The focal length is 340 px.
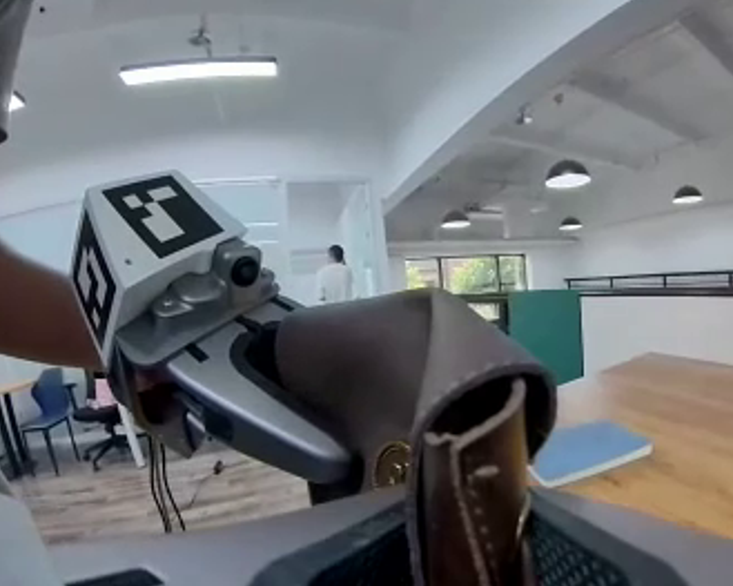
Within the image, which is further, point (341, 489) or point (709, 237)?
point (709, 237)

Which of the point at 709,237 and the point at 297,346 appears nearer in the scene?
the point at 297,346

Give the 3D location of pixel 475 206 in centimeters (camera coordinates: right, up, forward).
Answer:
(181.0, 153.9, 556.6)

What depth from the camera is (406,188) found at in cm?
355.6

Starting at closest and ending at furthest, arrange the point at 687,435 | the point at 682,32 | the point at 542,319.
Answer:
1. the point at 687,435
2. the point at 542,319
3. the point at 682,32

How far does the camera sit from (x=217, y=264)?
19.7 centimetres

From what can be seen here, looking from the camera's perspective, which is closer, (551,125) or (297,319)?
(297,319)

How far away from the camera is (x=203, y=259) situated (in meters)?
0.192

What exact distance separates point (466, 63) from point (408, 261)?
146.03 inches

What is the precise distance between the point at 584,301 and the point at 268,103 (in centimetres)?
374.3

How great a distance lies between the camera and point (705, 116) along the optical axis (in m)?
3.011

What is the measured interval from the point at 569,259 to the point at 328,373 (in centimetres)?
651.6

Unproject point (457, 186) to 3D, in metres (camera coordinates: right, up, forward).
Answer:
(1.486, 1.873, 5.587)

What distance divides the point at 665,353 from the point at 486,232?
5146 millimetres

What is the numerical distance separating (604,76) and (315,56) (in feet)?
10.862

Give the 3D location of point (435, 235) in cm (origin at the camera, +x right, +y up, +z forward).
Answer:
(112.8, 99.4, 564.6)

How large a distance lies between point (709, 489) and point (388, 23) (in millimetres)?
3722

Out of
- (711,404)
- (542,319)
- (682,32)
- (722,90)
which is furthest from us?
(722,90)

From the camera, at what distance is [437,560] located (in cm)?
7.3

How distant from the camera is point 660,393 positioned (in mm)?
582

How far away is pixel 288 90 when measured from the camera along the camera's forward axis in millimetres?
3500

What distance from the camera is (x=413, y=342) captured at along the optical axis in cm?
12.5

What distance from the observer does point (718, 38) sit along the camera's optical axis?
1.815 m
